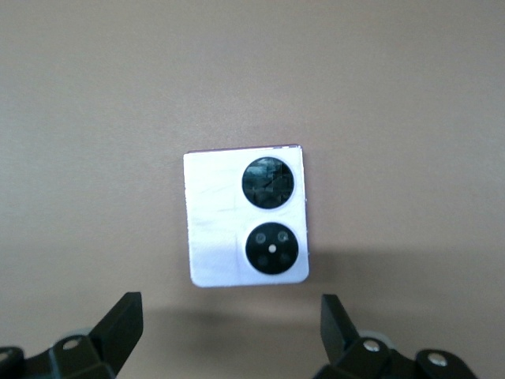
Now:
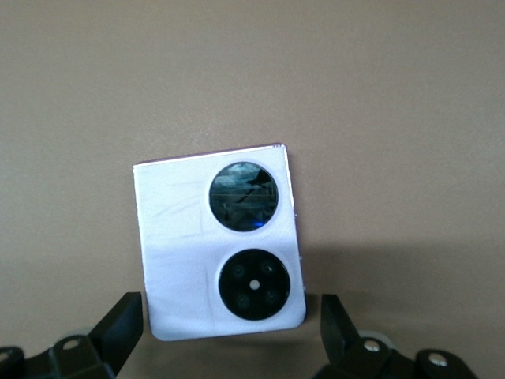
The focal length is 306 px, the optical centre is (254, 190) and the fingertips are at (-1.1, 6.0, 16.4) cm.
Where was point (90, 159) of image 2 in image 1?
[145, 146]
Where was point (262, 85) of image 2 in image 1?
[284, 94]
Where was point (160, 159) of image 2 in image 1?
[205, 150]
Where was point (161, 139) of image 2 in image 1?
[203, 134]
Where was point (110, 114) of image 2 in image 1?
[162, 111]
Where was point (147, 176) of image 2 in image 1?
[194, 163]
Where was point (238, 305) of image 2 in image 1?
[259, 263]
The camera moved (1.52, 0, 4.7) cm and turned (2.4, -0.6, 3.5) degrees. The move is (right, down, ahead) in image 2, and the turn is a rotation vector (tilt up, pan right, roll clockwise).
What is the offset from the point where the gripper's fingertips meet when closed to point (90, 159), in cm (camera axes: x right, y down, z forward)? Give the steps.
In image 1: (145, 146)
Lens distortion: small
Corrected for the turn = (145, 146) rotated by (-2.4, 0.6, -3.5) degrees = (147, 166)
Disparity in x = 147 - 90 = 57 px
Pixels from centre = 147 - 254 = -107 px
Depth = (focal length * move right - pixels from centre * move ahead) / disparity = (306 * 1.52 - (-107) * 4.7) / 57 = (465.12 - (-502.9)) / 57 = 968.02 / 57 = 17.0 cm
Right of the camera = (x - centre x) * depth / focal length = (90 - 254) * 17.0 / 306 = -9.1 cm
Down from the camera = (y - centre y) * depth / focal length = (159 - 190) * 17.0 / 306 = -1.7 cm
From the fingertips = (right, down, depth) - fingertips = (-9.1, -1.7, 17.0) - (-1.1, 6.0, 16.4) = (-8.0, -7.7, 0.6) cm
If I closed now, would that point be between the fingertips? no
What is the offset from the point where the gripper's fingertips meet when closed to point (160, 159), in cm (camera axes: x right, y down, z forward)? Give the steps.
In image 1: (205, 150)
Lens distortion: small
Corrected for the turn = (205, 150) rotated by (-2.4, 0.6, -3.5) degrees = (207, 166)
Disparity in x = 207 - 160 = 47 px
Pixels from centre = 207 - 254 = -47 px
Depth = (focal length * move right - pixels from centre * move ahead) / disparity = (306 * 1.52 - (-47) * 4.7) / 47 = (465.12 - (-220.9)) / 47 = 686.02 / 47 = 14.6 cm
Right of the camera = (x - centre x) * depth / focal length = (160 - 254) * 14.6 / 306 = -4.5 cm
Down from the camera = (y - centre y) * depth / focal length = (159 - 190) * 14.6 / 306 = -1.5 cm
From the fingertips = (right, down, depth) - fingertips = (-4.5, -1.5, 14.6) - (-1.1, 6.0, 16.4) = (-3.4, -7.5, -1.8) cm
If I closed now, would that point be between the fingertips? no
